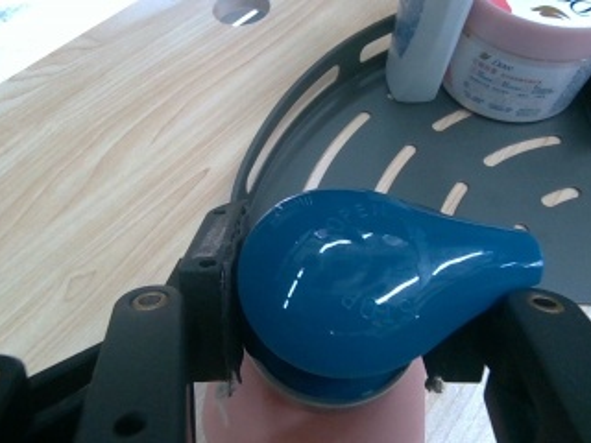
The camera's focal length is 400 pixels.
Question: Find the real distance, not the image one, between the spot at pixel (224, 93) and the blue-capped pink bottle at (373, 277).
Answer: ~253 mm

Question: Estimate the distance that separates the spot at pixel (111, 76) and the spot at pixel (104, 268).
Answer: ~166 mm

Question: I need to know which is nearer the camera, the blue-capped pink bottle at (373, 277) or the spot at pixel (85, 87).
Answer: the blue-capped pink bottle at (373, 277)

